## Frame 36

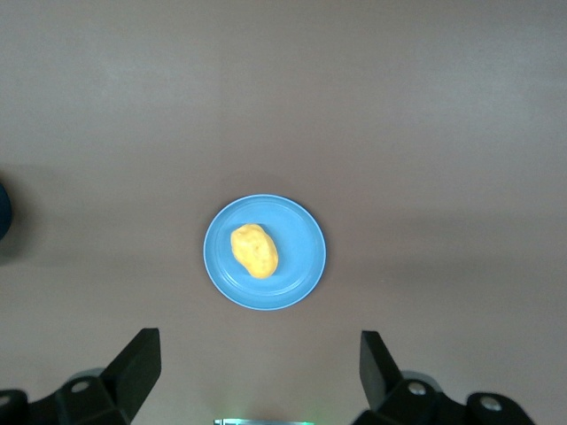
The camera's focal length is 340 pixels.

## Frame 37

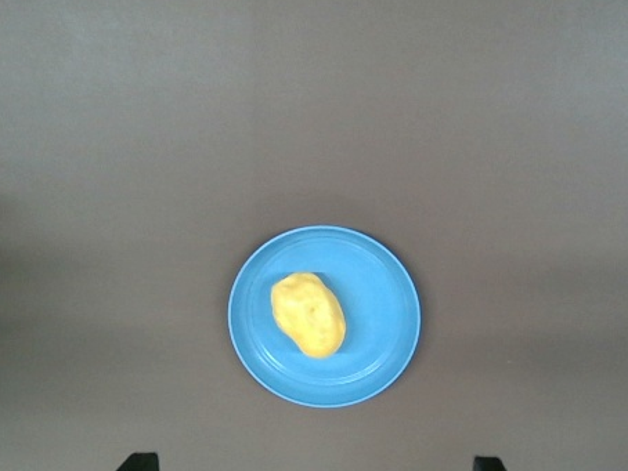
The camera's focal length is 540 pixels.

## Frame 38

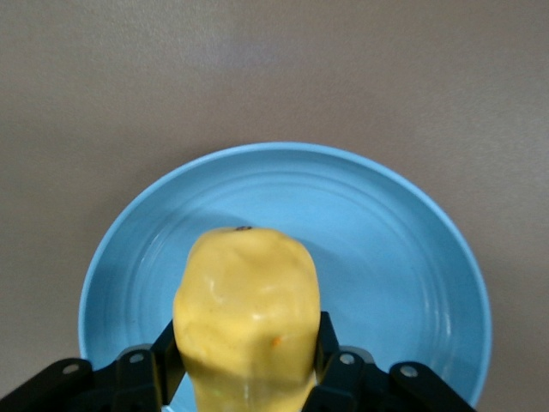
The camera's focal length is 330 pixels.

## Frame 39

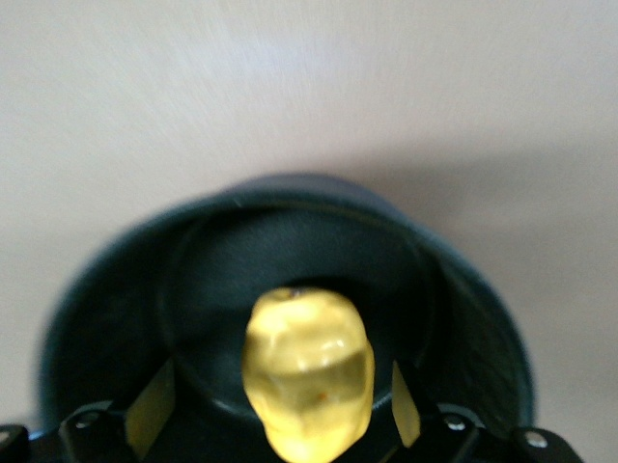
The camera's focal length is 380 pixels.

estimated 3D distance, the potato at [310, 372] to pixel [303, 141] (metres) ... 0.110
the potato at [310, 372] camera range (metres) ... 0.157
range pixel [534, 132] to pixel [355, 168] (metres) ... 0.089
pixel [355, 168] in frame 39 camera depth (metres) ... 0.190
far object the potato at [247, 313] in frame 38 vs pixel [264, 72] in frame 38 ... pixel [264, 72] in frame 38
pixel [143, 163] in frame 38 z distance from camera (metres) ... 0.171
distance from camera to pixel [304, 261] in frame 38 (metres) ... 0.135
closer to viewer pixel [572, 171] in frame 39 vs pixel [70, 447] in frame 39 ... pixel [70, 447] in frame 39
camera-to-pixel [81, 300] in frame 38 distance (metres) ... 0.160
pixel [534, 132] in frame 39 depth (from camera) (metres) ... 0.183
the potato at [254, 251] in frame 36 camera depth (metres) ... 0.518
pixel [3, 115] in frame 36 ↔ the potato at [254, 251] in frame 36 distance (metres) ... 0.455
